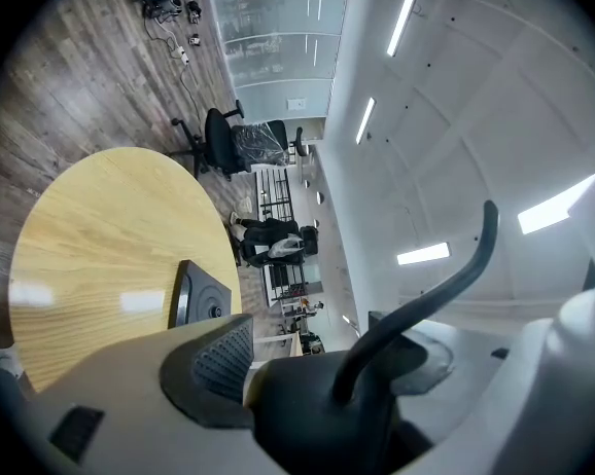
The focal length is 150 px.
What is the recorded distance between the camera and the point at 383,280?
12.105 ft

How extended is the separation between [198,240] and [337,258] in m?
5.564

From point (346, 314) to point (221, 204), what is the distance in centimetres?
560.0

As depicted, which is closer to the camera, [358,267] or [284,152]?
[284,152]

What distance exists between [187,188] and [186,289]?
246mm

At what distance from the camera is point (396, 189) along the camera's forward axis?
3.429m

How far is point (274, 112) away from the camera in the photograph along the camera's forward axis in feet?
11.892

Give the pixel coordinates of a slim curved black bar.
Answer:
[457,286]

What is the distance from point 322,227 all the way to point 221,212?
403.7 cm

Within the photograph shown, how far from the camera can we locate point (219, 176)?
6.965ft

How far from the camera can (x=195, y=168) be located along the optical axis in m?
1.297

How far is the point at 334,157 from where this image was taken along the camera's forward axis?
15.325ft

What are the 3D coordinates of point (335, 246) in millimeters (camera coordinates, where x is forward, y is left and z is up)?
(5612, -1386, -328)

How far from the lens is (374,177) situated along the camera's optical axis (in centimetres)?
426.7

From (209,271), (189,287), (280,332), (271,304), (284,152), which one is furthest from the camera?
(280,332)

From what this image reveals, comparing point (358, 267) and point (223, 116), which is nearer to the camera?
point (223, 116)

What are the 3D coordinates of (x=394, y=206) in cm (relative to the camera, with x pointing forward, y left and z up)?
(359.9, -255.5, 83.7)

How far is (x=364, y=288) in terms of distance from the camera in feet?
12.011
